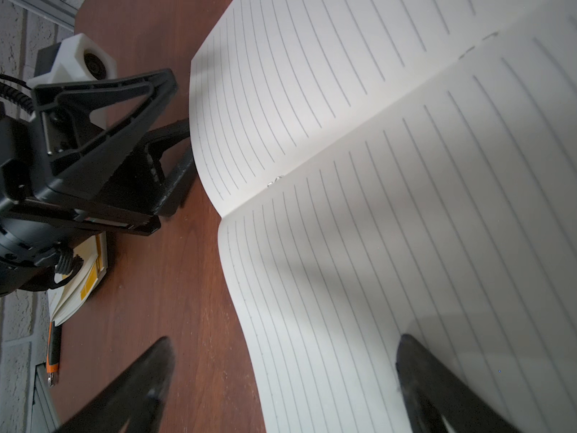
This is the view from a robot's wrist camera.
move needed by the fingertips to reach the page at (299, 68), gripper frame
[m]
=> right 0.004 metres / up 0.094 metres / forward 0.080 metres
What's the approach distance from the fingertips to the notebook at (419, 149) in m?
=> 0.030 metres
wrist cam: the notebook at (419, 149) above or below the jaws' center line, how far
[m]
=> up 0.067 metres
